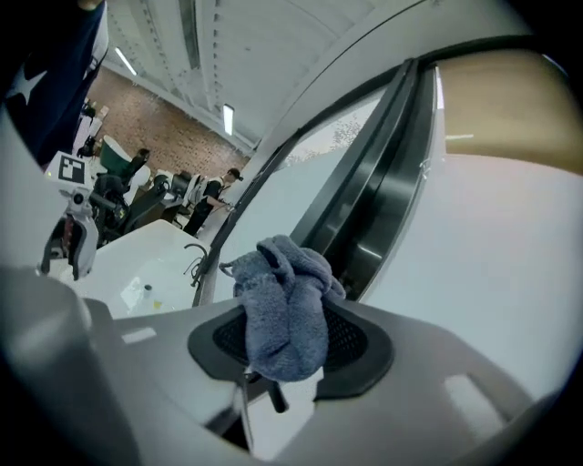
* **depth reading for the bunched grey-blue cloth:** 3 in.
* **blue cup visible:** Nope.
